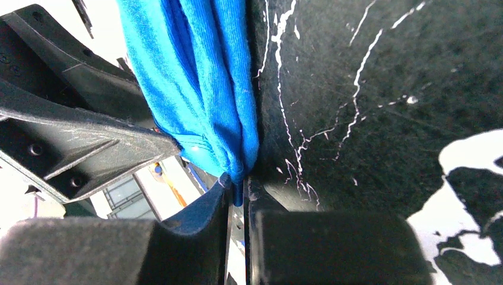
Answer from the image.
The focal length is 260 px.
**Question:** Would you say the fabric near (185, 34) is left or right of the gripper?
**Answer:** left

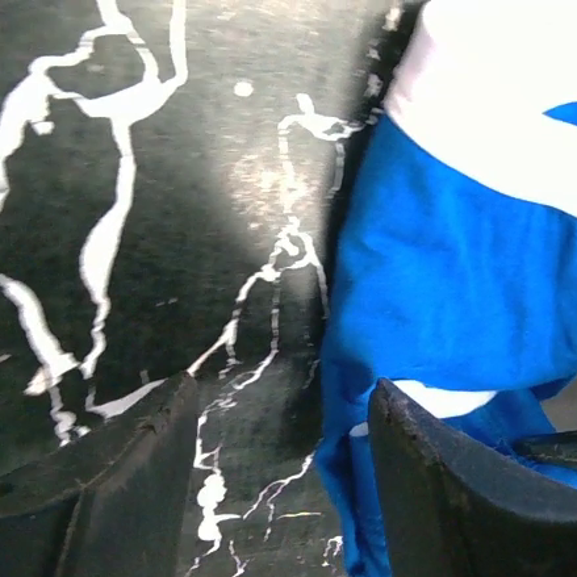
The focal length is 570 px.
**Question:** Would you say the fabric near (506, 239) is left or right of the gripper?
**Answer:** right

